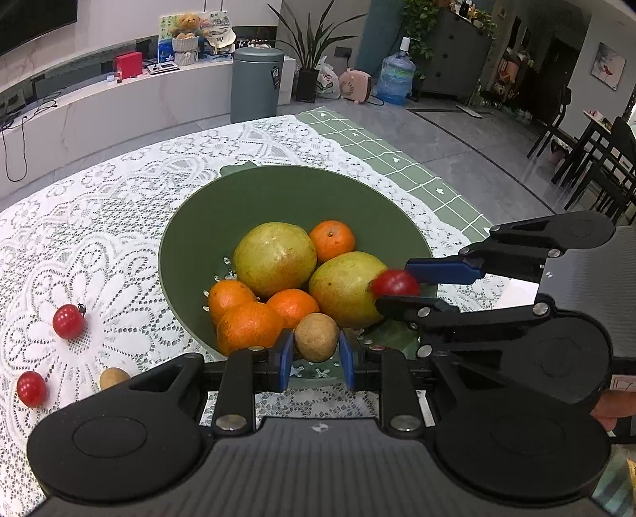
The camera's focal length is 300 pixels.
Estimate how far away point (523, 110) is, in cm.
350.8
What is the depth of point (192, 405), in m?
0.076
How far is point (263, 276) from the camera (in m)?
0.222
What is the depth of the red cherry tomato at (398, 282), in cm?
20.4
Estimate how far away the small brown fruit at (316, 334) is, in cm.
15.9
